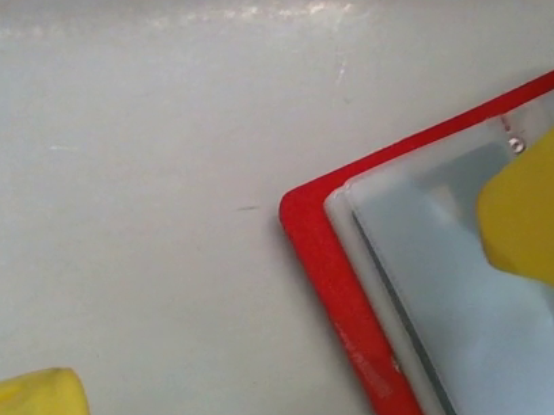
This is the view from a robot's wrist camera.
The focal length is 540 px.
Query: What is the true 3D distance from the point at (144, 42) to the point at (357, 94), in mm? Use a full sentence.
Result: Measured in 3D, the distance from the point at (144, 42) to the point at (357, 94) is 63 millimeters.
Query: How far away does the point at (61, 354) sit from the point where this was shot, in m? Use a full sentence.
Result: From where the picture was taken, the point at (61, 354) is about 0.135 meters away.
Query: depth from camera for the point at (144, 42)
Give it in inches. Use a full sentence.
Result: The distance from the camera to the point at (144, 42) is 6.0 inches.
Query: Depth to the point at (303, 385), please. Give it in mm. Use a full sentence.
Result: The estimated depth of the point at (303, 385) from the camera is 143 millimeters.
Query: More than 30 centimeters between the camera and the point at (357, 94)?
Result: no
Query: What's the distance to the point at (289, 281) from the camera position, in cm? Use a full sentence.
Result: The depth of the point at (289, 281) is 14.8 centimeters.
